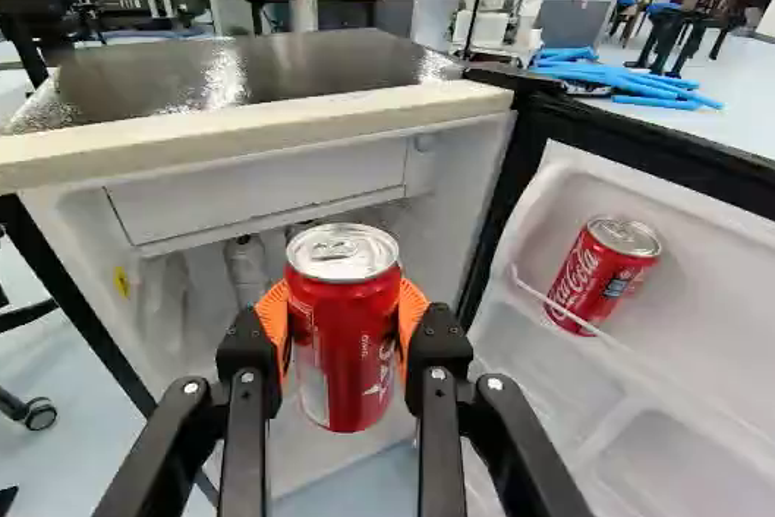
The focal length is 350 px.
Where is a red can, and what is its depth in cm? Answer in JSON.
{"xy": [345, 271], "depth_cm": 15.0}
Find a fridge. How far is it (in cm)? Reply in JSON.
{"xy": [667, 410], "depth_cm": 28.1}
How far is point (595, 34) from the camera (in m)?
3.12
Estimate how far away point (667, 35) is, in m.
2.88
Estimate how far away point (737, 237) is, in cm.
24.0
